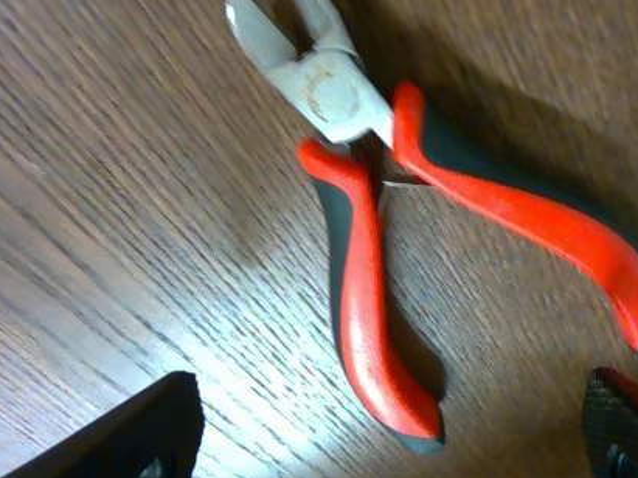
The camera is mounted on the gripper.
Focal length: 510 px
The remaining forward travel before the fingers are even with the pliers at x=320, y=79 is 0.014 m.
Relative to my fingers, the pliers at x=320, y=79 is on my left.
